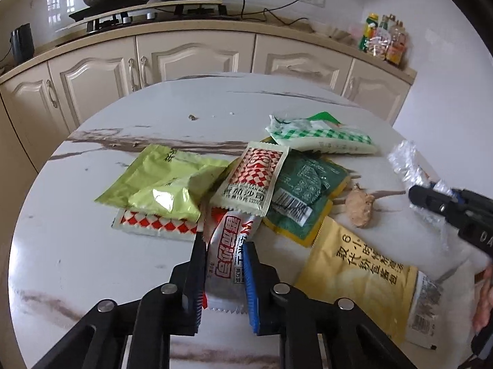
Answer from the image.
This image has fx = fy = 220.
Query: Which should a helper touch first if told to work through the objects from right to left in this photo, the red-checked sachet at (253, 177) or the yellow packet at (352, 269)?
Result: the yellow packet
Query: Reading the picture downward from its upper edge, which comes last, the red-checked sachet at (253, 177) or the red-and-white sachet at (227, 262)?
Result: the red-and-white sachet
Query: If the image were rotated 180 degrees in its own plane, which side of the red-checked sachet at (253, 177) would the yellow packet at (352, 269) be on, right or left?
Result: left
